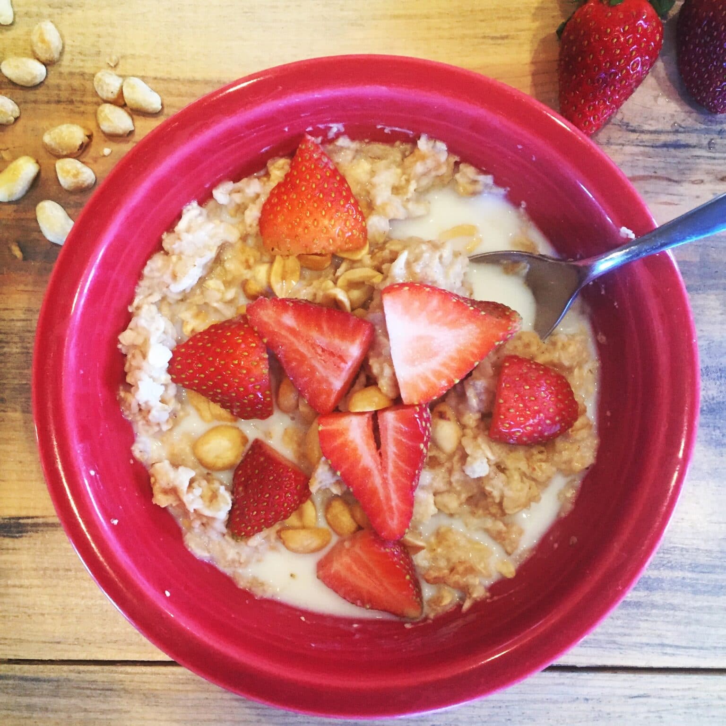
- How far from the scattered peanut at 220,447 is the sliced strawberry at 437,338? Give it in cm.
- Close to 6.6 centimeters.
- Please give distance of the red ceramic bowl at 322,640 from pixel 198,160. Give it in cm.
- About 13.3 centimeters, straight-line.
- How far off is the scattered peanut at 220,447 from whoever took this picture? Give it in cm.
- Roughly 25.1 centimeters.
